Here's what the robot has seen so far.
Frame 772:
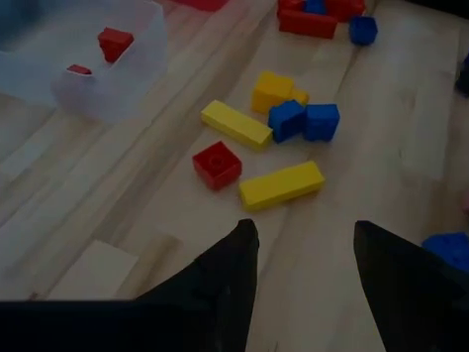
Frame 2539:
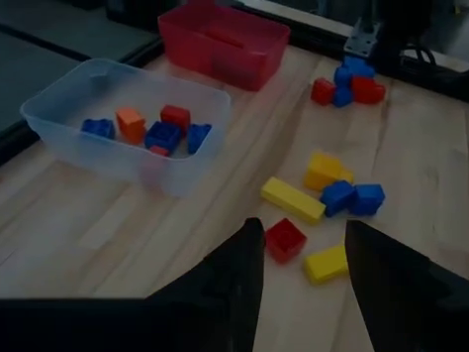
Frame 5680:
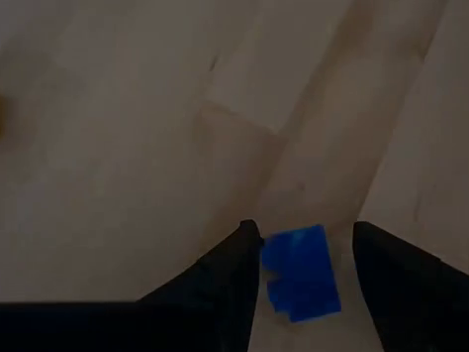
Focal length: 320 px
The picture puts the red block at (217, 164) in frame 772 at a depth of 28.2 centimetres.
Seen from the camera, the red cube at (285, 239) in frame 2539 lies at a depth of 31.4 centimetres.
